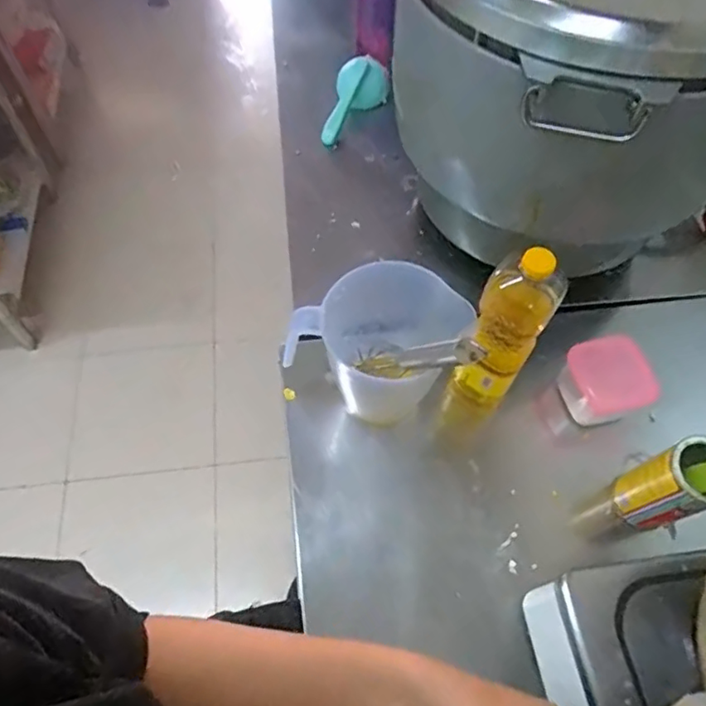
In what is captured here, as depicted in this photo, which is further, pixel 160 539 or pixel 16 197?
pixel 16 197

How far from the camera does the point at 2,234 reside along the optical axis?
1.804m

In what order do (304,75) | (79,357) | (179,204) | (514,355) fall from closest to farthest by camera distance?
1. (514,355)
2. (304,75)
3. (79,357)
4. (179,204)

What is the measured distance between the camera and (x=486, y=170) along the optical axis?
789 mm

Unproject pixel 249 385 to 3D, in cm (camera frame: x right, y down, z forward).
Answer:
(-33.1, 10.5, 186.4)

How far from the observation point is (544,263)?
57.2 cm

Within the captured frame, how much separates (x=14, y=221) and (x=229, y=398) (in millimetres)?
922

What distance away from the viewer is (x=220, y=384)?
1.862m

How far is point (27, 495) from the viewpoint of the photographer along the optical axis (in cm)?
150.7

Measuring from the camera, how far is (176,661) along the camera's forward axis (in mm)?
376

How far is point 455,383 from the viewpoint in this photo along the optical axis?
0.793 m

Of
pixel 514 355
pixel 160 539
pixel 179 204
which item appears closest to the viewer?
pixel 514 355

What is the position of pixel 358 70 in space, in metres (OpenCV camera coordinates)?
(0.010, -0.527, 1.080)

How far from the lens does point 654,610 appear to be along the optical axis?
549 mm

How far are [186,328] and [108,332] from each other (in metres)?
0.237

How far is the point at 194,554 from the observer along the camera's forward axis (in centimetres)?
137.6

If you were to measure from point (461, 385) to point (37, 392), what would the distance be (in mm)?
1544

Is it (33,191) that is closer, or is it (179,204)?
(33,191)

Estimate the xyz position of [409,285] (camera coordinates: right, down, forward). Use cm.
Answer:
(6.5, -7.8, 66.9)

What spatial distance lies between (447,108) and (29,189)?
1.662m

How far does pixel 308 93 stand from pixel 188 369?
1.020m

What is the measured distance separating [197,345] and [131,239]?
59.8 cm

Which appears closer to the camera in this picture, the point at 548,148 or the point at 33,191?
the point at 548,148
